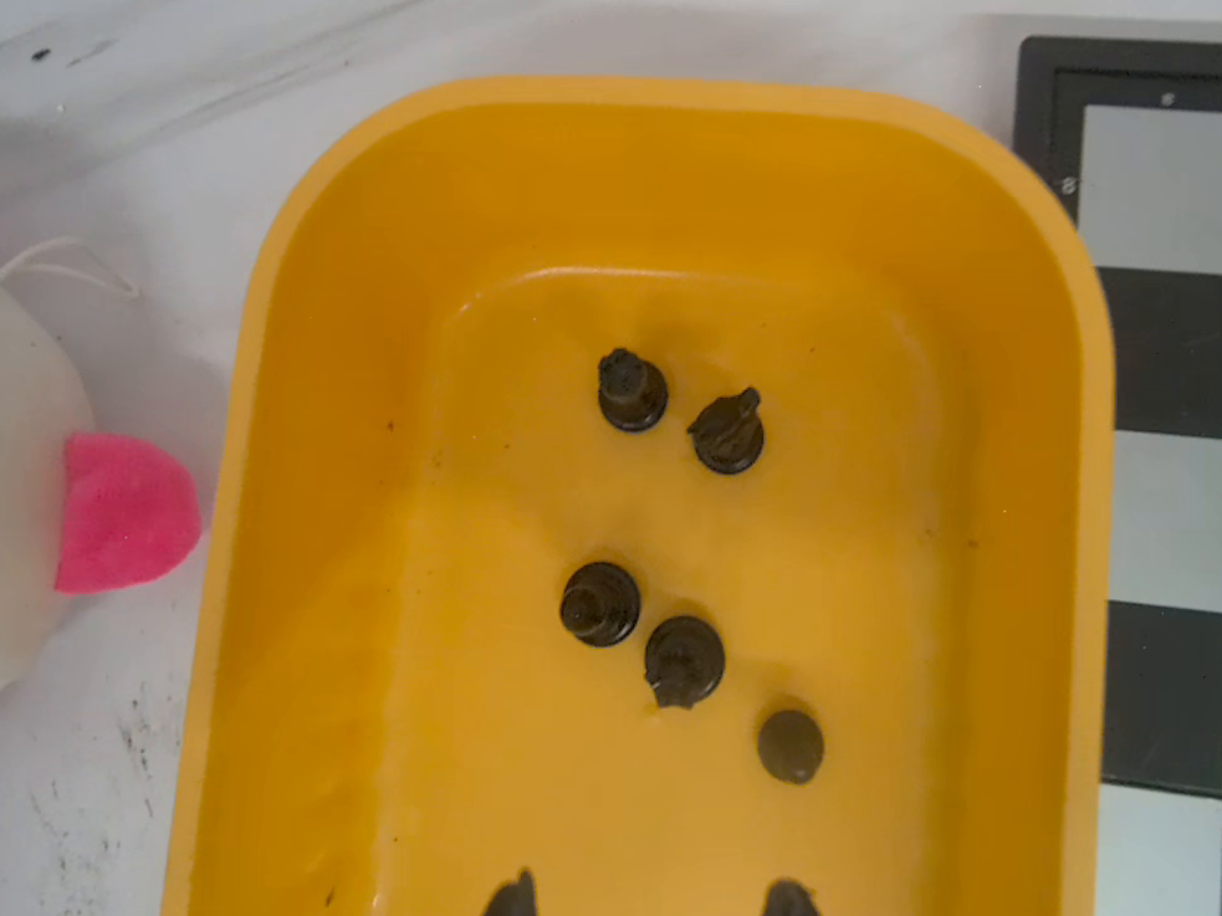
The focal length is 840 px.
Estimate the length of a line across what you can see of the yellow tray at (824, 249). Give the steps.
Real size ~ 16.3 cm
Edge pixels: (199, 644), (1100, 683)
Size in pixels = sqrt((1100 - 199)**2 + (683 - 644)**2) = 902 px
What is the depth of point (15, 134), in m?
0.25
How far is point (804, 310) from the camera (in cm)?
21.3
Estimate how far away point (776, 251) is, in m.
0.21
